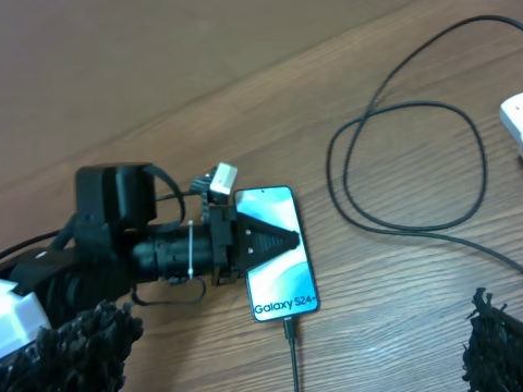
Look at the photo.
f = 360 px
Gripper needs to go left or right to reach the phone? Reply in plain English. Hmm, left.
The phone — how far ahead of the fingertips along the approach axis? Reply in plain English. 24.5 centimetres along the approach axis.
